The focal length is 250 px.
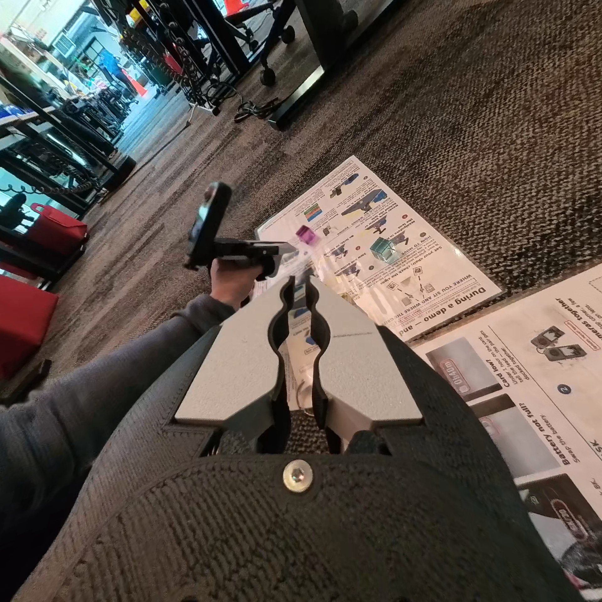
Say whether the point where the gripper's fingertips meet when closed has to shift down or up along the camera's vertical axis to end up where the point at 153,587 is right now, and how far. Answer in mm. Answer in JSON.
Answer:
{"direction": "down", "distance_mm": 57}

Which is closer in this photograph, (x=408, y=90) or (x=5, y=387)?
(x=408, y=90)

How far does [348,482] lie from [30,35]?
719.6 centimetres

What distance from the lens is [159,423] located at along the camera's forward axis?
2.50 inches

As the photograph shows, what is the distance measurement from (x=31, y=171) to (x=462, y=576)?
3.49m

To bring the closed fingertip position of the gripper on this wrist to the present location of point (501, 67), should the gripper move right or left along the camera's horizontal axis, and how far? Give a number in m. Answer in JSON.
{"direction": "right", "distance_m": 0.355}

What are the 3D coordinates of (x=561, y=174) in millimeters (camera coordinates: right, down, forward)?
(322, -157, 313)

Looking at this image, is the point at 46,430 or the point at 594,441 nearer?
the point at 594,441

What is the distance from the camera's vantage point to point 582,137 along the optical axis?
319 millimetres

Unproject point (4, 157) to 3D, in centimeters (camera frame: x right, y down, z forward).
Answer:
(-244.7, -118.2, 208.5)

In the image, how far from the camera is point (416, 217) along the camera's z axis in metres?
0.40

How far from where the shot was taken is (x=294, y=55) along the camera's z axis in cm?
116.9

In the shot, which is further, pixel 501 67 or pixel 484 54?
pixel 484 54

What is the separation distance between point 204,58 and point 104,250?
211.9cm

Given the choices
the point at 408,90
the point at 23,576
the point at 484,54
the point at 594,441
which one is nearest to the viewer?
the point at 594,441

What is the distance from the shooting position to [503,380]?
0.825 ft

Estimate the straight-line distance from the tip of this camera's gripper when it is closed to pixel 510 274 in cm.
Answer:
28.1

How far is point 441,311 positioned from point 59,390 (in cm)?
45.5

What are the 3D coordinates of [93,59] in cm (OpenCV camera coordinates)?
(-352.3, -409.2, 428.3)

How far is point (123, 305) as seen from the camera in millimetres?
897

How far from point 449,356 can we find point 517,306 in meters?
0.09

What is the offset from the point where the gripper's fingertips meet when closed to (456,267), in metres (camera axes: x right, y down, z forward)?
(0.203, -0.029, 0.175)

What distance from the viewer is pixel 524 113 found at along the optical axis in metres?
0.38

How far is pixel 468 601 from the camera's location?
3.6cm

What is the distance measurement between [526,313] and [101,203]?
118.50 inches

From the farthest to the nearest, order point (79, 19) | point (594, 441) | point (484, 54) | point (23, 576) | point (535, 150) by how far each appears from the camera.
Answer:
point (79, 19)
point (484, 54)
point (535, 150)
point (23, 576)
point (594, 441)

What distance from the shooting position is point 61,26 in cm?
405.0
